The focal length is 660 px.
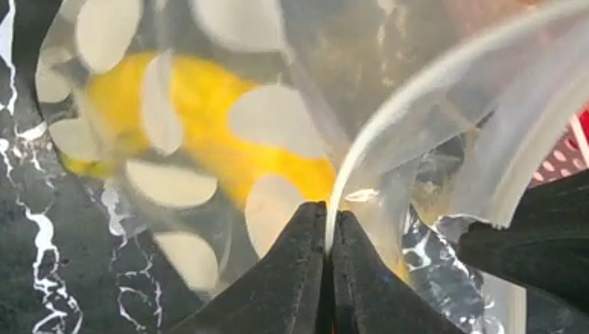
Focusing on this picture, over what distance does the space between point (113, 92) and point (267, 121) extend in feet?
0.23

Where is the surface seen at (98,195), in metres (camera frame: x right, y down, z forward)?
(-0.094, 0.014, 0.324)

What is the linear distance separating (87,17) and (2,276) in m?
0.13

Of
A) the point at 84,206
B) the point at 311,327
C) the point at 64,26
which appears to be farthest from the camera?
the point at 84,206

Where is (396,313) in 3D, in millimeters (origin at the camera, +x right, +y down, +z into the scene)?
(13, 19, 86)

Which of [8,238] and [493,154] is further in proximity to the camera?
[8,238]

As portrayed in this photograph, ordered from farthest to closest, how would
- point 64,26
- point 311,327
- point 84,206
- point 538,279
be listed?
point 84,206, point 64,26, point 538,279, point 311,327

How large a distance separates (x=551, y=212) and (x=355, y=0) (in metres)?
0.21

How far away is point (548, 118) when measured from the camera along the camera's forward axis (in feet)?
0.57

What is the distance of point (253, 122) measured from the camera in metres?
0.31

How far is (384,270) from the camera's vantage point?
10.3 cm

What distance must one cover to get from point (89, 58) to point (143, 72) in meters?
0.03

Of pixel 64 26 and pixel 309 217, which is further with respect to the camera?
pixel 64 26

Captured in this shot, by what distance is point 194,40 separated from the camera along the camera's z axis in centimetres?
31.0

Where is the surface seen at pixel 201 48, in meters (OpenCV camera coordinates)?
(-0.043, -0.056, 0.311)

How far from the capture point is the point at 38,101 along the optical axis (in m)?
0.30

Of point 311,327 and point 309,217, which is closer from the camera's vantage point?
point 311,327

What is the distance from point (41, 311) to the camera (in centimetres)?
32.8

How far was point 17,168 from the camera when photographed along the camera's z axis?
304 millimetres

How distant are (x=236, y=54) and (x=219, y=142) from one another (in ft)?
0.14

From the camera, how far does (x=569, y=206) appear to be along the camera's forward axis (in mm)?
160

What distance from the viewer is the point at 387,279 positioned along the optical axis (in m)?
0.10
